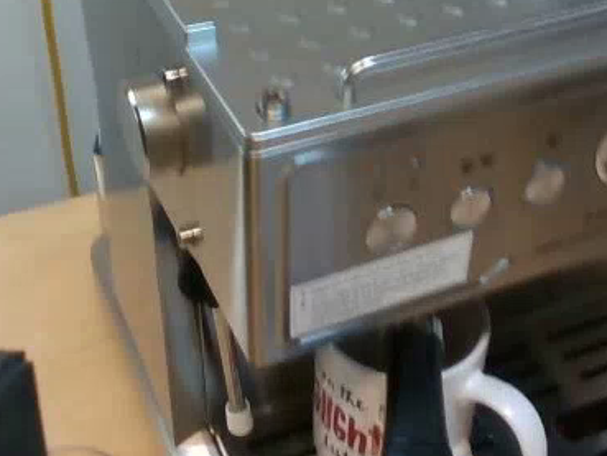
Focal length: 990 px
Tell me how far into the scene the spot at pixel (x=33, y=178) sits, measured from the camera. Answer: 1159mm.
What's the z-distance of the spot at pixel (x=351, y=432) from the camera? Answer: 473mm.
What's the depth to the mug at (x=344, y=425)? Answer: 474mm.
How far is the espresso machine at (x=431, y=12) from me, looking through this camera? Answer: 334mm.
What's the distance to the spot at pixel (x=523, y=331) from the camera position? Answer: 586mm.
